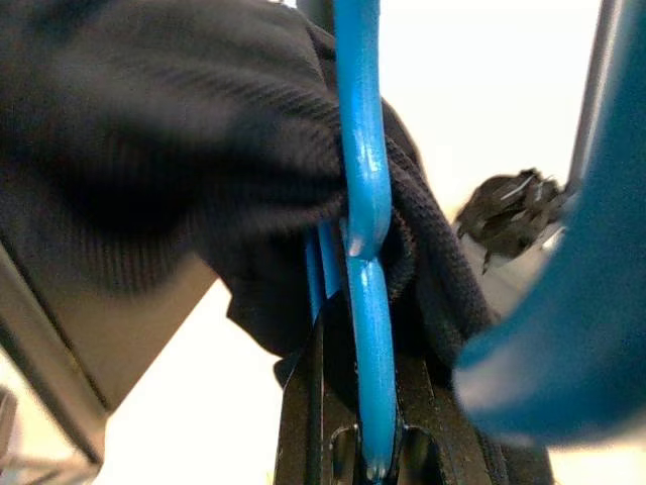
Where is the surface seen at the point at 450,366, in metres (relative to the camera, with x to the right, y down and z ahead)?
(0.024, 0.024, 0.077)

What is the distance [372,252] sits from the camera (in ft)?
0.221

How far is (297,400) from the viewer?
0.068 m

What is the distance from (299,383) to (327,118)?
45mm

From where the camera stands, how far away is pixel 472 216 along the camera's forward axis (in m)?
0.993

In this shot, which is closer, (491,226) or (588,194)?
(588,194)

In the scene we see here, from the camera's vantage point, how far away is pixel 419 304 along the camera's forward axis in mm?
77

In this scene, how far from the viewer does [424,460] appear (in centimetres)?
6.4

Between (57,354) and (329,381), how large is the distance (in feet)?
3.562

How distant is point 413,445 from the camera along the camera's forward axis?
0.213 ft

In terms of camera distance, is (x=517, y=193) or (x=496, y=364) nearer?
(x=496, y=364)

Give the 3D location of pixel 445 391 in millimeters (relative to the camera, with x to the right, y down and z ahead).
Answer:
(23, 28, 75)

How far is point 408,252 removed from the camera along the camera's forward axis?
0.073 meters

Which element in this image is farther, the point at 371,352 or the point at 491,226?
the point at 491,226

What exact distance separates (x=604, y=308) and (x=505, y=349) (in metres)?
0.019

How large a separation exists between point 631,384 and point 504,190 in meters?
1.000

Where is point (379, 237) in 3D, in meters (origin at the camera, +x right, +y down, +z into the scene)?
(0.009, 0.000, 0.066)

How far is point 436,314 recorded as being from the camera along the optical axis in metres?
0.076

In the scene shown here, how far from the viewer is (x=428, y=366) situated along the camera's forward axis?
7.7cm

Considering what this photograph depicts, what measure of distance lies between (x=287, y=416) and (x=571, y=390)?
0.151 ft
